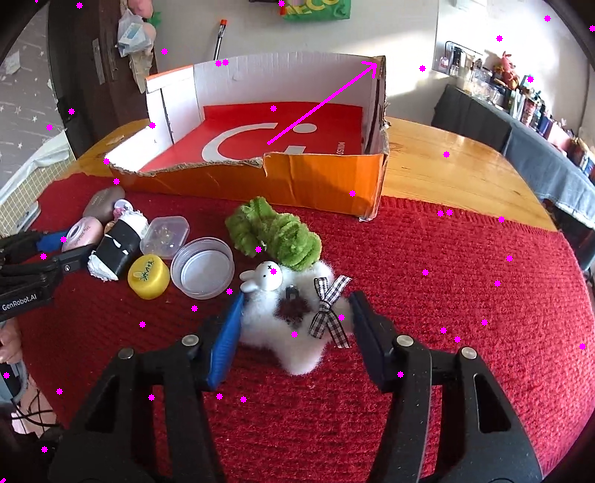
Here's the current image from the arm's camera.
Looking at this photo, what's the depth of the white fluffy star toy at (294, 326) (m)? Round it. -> I'd say 0.10 meters.
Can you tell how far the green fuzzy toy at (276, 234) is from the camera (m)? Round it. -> It's about 0.12 meters away.
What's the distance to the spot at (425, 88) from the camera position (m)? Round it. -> The spot at (425, 88) sits about 0.89 meters away.
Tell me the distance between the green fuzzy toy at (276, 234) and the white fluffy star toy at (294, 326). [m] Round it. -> About 0.05 meters, straight-line.
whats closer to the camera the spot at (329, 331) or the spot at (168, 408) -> The spot at (168, 408) is the nearer one.
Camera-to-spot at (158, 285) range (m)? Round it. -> It's 0.12 meters away.
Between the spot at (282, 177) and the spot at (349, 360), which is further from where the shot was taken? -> The spot at (282, 177), by depth.
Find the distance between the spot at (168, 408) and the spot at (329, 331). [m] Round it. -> ~0.08 meters
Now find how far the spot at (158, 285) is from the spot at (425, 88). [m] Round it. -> They're about 1.37 meters apart.
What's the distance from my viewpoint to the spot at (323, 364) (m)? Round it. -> 0.10 meters.
